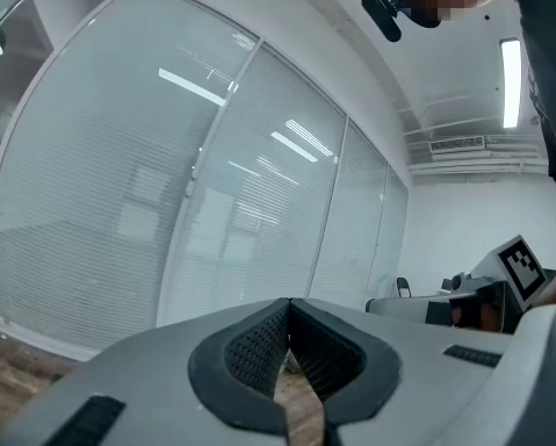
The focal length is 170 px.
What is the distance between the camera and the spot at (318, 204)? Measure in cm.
Depth: 140.6 cm.
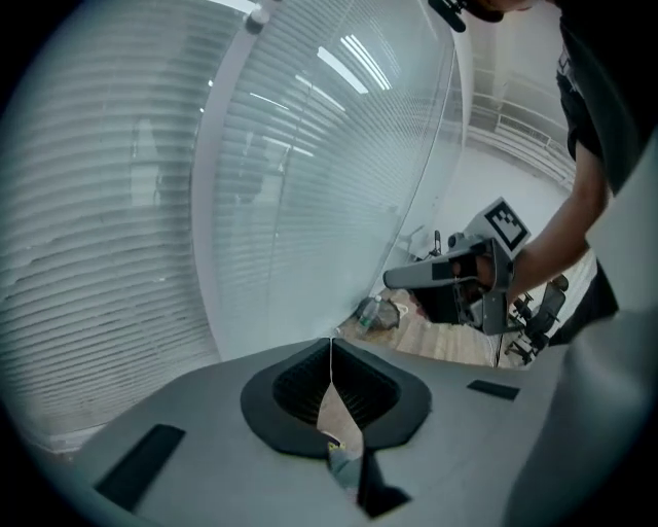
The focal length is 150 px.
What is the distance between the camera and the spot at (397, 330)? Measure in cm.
Depth: 112.7 cm.
